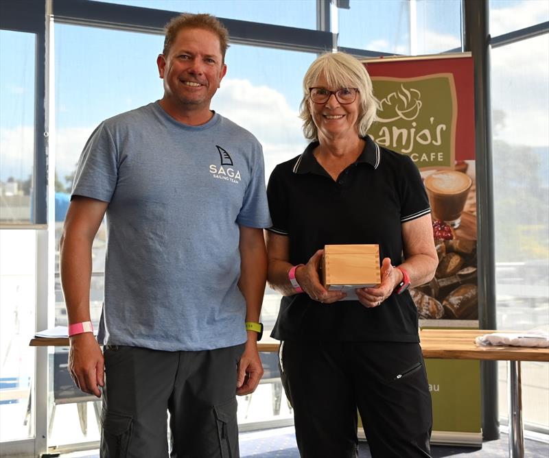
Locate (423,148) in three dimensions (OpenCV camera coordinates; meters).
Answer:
(0.86, -0.47, 3.88)

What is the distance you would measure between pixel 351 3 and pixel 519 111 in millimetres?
1316

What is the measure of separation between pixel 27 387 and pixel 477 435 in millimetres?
2641

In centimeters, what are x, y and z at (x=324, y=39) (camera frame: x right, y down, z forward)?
(34, -127, 445)

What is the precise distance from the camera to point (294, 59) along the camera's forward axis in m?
4.44

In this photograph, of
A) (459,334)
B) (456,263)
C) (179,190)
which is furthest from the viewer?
(456,263)

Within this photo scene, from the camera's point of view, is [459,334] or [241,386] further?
[459,334]

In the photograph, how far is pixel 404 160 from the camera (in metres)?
1.94

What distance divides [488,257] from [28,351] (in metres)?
2.87

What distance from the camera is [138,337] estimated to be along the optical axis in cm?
165

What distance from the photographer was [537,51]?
4141 millimetres

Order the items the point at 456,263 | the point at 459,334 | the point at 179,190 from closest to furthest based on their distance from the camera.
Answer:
the point at 179,190, the point at 459,334, the point at 456,263

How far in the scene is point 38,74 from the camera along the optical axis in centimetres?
386

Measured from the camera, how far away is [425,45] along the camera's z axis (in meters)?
4.47

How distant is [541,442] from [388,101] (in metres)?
2.23

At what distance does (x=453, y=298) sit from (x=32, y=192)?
2.49 metres

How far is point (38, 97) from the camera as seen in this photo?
3.85 metres

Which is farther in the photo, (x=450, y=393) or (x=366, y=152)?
(x=450, y=393)

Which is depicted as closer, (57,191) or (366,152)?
(366,152)

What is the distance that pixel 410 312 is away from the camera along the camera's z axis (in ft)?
6.18

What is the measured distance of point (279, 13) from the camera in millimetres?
4375

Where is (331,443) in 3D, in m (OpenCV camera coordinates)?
(0.16, 0.59, 1.83)

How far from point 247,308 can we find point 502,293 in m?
2.85
